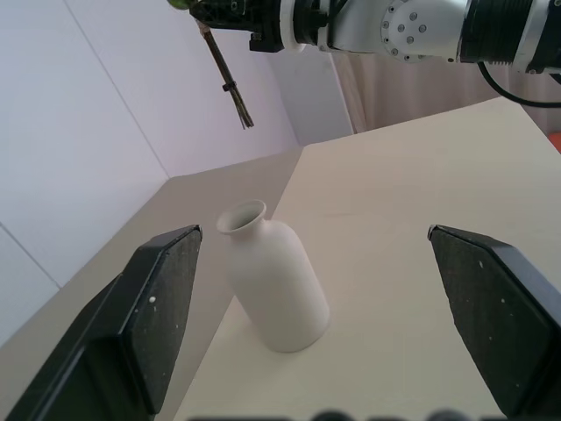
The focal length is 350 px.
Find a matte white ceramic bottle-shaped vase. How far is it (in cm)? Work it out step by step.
Pixel: (273, 281)
Opposite edges: (239, 204), (304, 348)
Size in pixels = √((304 − 239)² + (348 − 204)²) = 158 px
Actual size ≈ 16.1 cm
Distance from the camera = focal length × actual size ÷ size in pixels = 350 × 16.1 ÷ 158 = 35.7 cm
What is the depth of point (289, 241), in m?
0.337
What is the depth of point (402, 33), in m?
0.252
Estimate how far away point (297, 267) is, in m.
0.345
